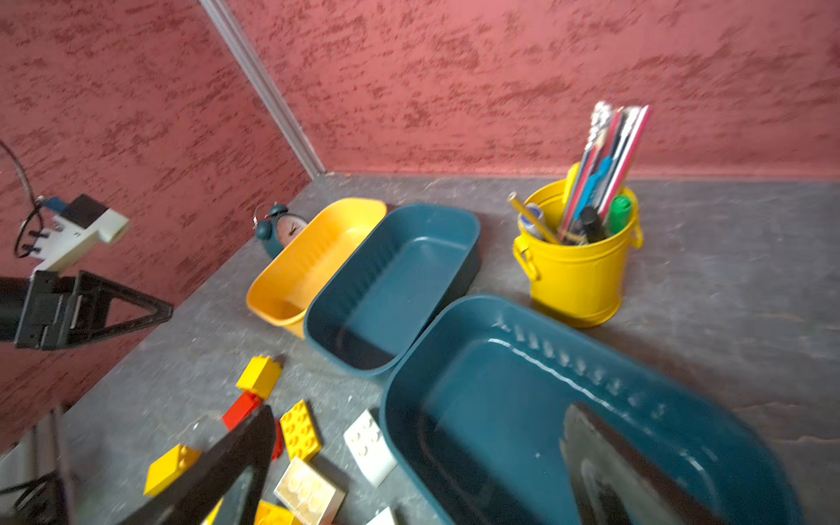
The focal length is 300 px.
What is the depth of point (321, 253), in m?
0.564
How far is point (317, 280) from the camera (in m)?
0.532
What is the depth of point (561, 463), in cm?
24.4
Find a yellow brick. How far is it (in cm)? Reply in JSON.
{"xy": [295, 421], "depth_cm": 35.1}
